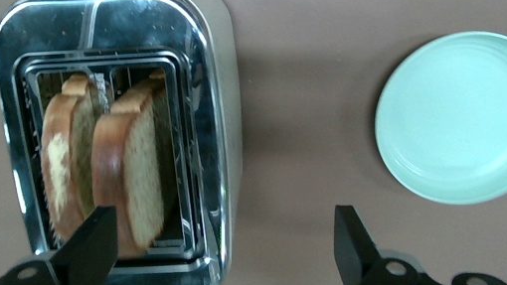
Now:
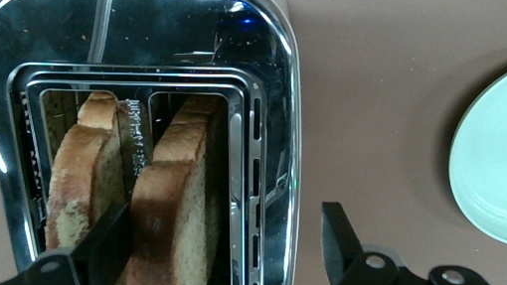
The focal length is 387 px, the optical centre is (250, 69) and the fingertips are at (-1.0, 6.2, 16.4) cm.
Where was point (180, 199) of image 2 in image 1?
[127, 134]
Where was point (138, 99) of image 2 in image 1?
[103, 73]
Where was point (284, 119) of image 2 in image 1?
[204, 81]
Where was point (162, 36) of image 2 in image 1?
[115, 28]
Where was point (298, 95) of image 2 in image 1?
[215, 65]
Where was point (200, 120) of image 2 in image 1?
[146, 89]
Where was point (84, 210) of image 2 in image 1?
[66, 140]
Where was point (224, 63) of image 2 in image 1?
[158, 43]
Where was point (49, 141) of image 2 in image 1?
[42, 110]
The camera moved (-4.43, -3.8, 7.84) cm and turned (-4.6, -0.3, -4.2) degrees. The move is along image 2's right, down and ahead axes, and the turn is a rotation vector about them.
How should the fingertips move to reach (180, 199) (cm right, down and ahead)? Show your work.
Match in image 1: (127, 134)
Lens distortion: small
Corrected for the turn = (127, 134) rotated by (4.6, 0.3, 4.2) degrees = (127, 93)
Shift in y = 93 - 199 = -106 px
Pixels from centre = 93 - 69 = 24 px
Depth = (focal length · move down - pixels from centre · move ahead) / shift = (387 · (-3.8) - 24 · 7.84) / (-106) = (-1470.6 - 188.16) / (-106) = -1658.76 / (-106) = 15.6 cm
Right of the camera = (x - centre x) · depth / focal length = (180 - 250) · 15.6 / 387 = -2.8 cm
Down from the camera = (y - centre y) · depth / focal length = (199 - 69) · 15.6 / 387 = 5.2 cm
Offset = (right, down, depth) - fingertips = (-2.8, 5.2, 15.6) - (-1.0, 6.2, 16.4) = (-1.8, -1.0, -0.8) cm
Between the fingers? maybe
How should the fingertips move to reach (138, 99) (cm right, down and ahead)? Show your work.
Match in image 1: (103, 73)
Lens distortion: small
Corrected for the turn = (103, 73) rotated by (4.6, 0.3, 4.2) degrees = (106, 31)
Shift in y = 31 - 99 = -68 px
Pixels from centre = 31 - 69 = -38 px
Depth = (focal length · move down - pixels from centre · move ahead) / shift = (387 · (-3.8) - (-38) · 7.84) / (-68) = (-1470.6 - (-297.92)) / (-68) = -1172.68 / (-68) = 17.2 cm
Right of the camera = (x - centre x) · depth / focal length = (138 - 250) · 17.2 / 387 = -5.0 cm
Down from the camera = (y - centre y) · depth / focal length = (99 - 69) · 17.2 / 387 = 1.3 cm
Offset = (right, down, depth) - fingertips = (-5.0, 1.3, 17.2) - (-1.0, 6.2, 16.4) = (-4.0, -4.9, 0.8) cm
Between the fingers? no
